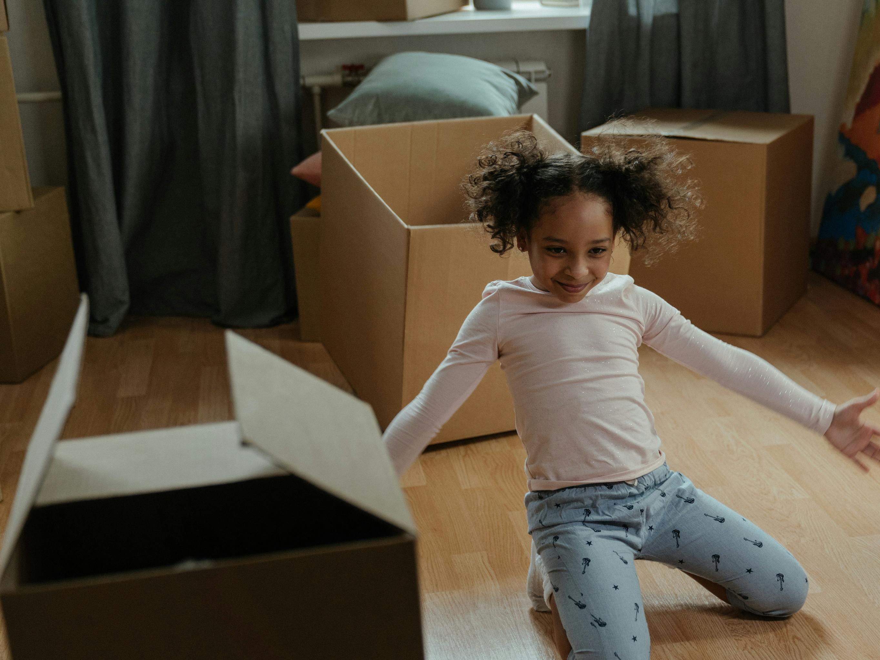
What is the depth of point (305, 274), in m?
2.367
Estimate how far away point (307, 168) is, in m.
2.371
